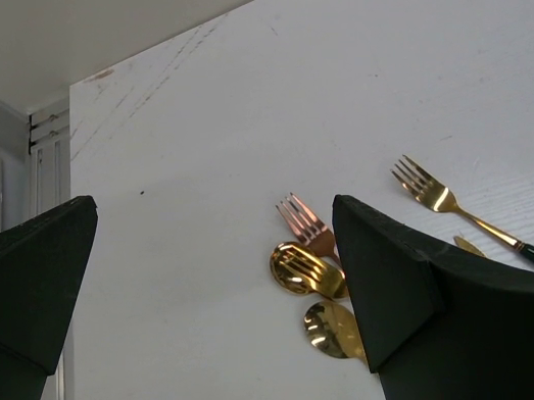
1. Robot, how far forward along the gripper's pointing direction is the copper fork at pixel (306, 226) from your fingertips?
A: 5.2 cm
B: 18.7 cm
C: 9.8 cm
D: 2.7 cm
C
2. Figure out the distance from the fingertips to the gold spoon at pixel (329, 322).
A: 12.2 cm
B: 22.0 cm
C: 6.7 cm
B
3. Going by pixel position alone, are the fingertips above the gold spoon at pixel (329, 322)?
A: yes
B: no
A
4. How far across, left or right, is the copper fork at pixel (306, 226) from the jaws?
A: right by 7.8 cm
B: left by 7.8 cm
A
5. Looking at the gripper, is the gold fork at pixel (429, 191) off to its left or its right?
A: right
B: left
A
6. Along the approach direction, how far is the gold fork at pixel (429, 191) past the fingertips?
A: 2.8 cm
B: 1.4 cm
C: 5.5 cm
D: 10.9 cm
D
